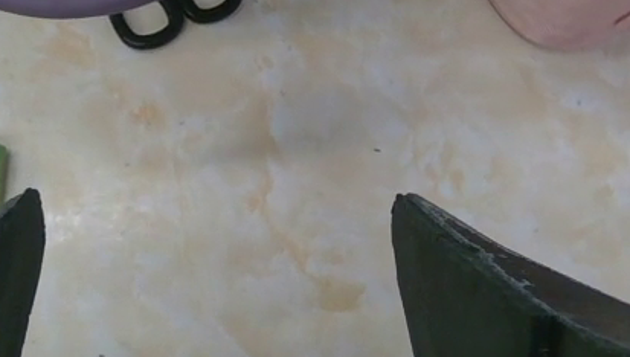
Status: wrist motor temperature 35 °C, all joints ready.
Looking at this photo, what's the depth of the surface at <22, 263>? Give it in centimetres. 12.9
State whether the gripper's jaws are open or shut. Open, with nothing between them.
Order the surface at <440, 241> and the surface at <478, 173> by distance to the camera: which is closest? surface at <440, 241>
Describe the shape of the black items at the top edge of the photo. They are rounded loops with open centres.
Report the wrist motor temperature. 35 °C
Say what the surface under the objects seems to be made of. It seems to be made of marble or a marble-patterned material.
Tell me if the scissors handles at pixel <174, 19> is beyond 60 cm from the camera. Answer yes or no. No
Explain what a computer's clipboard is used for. It temporarily holds copied or cut data so that it can be pasted elsewhere.
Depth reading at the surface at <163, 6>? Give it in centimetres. 29.0
